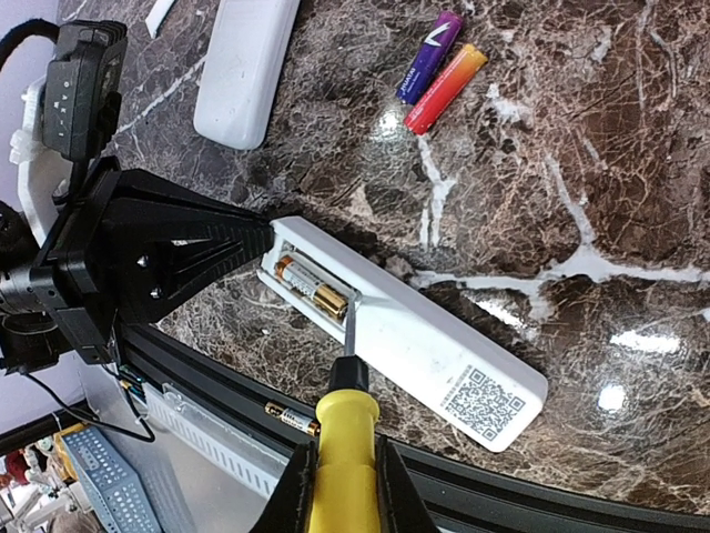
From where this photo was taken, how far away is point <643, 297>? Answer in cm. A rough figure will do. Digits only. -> 11
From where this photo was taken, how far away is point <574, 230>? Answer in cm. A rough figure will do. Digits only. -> 13
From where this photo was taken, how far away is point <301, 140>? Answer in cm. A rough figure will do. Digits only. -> 19
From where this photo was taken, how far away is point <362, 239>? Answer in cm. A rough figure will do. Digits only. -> 18
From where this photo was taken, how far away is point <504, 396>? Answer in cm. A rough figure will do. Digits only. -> 13
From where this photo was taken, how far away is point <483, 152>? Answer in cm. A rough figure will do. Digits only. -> 14
